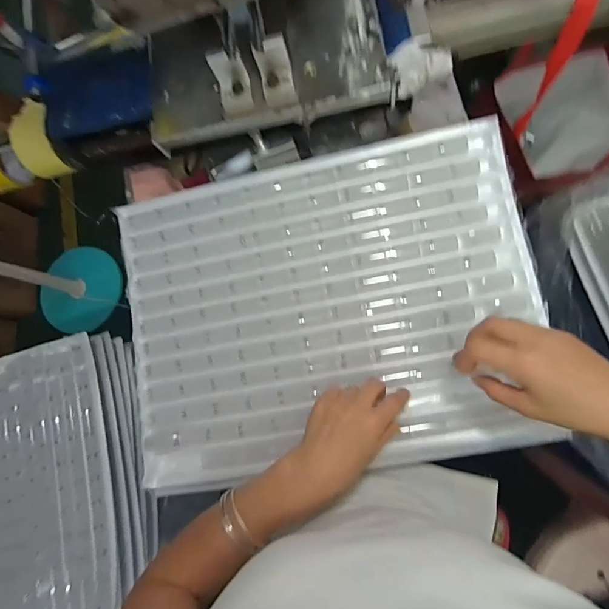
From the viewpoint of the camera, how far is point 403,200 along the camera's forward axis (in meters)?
0.45

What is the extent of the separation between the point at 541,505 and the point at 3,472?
3.173 feet

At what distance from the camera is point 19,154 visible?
537 mm

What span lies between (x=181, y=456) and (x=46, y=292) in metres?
1.10

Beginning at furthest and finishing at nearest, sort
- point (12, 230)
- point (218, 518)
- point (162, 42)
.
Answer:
1. point (12, 230)
2. point (162, 42)
3. point (218, 518)

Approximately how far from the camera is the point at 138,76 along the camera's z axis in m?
0.45

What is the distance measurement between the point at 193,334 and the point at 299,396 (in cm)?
14.1

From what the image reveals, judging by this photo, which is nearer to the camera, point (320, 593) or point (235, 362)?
point (320, 593)

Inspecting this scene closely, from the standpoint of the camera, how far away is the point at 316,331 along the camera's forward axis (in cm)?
44.4

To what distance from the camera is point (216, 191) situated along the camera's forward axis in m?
0.48

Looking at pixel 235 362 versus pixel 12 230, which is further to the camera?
pixel 12 230

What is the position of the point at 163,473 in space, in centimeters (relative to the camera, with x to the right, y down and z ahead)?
(-15.9, 19.1, 45.7)

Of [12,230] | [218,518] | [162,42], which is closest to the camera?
[218,518]

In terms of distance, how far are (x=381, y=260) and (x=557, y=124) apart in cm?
54.4

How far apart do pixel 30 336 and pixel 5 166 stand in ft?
2.90

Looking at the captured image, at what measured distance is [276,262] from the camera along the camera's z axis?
0.46 metres

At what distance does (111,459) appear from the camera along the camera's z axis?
2.343ft

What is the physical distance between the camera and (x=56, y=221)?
135.6 centimetres

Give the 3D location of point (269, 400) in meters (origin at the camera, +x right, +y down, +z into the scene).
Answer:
(-0.039, 0.106, 0.443)

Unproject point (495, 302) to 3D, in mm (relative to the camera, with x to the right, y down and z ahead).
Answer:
(202, -2, 416)

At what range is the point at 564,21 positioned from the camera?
43.7cm

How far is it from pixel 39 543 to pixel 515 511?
848 mm

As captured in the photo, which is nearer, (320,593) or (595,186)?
(320,593)
